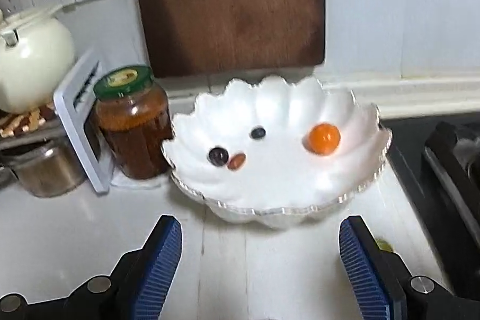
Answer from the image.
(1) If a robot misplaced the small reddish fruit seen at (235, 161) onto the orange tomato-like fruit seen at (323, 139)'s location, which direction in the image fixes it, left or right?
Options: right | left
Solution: left
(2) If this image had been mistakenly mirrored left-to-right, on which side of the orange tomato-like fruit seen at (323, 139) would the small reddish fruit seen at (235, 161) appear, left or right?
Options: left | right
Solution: right
